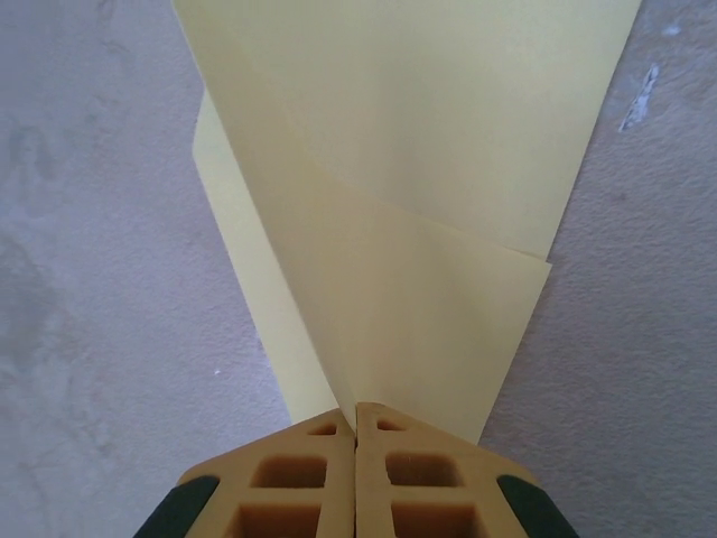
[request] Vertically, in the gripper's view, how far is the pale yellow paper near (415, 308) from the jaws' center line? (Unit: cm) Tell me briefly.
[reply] Go 2 centimetres up.
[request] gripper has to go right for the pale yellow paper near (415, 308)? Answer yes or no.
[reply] Yes.
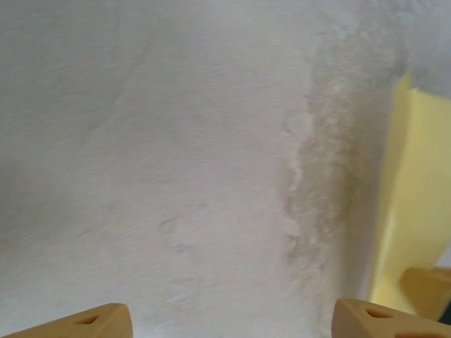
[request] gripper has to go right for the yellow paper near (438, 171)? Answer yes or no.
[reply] Yes.
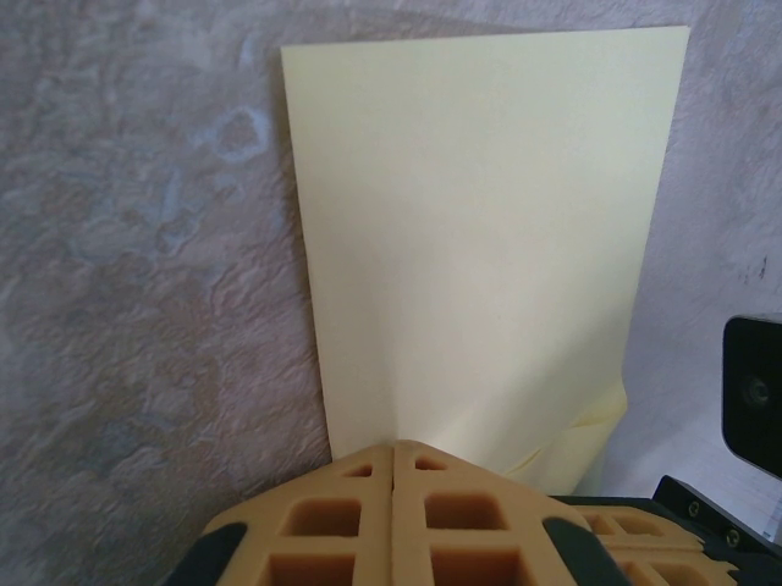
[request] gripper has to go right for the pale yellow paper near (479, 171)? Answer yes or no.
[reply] Yes.
